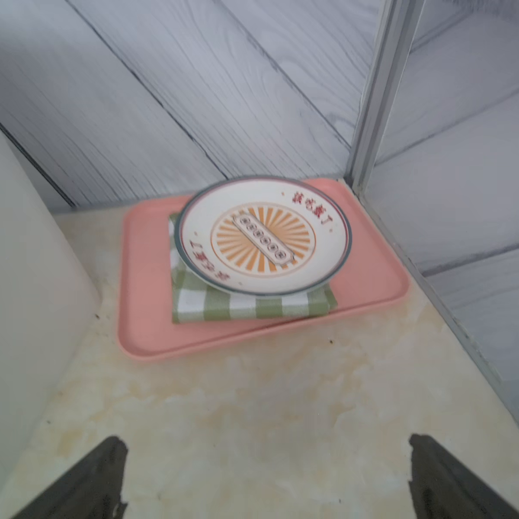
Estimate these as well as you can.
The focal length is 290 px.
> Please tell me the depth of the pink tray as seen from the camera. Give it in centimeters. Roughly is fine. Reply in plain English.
The z-distance from the camera to the pink tray is 30 centimeters.
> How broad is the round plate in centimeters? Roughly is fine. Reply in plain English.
The true width of the round plate is 19 centimeters.
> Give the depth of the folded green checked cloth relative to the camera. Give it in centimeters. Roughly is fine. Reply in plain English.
The depth of the folded green checked cloth is 27 centimeters.
